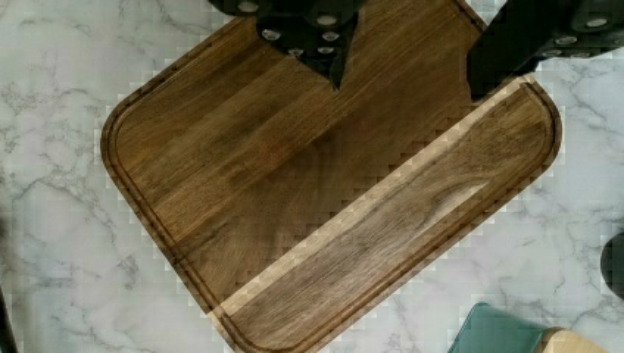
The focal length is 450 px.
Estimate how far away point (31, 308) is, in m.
0.450
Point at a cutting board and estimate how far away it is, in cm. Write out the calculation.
Pixel: (302, 187)
Edge pixels: (171, 263), (482, 23)
Size in pixels = sqrt((482 - 171)^2 + (263 - 23)^2) = 393 px
True size ≈ 38.8 cm
Distance = focal length * true size / size in pixels = 450 * 38.8 / 393 = 44.4 cm
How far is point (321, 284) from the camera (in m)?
0.432
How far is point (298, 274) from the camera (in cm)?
43.3
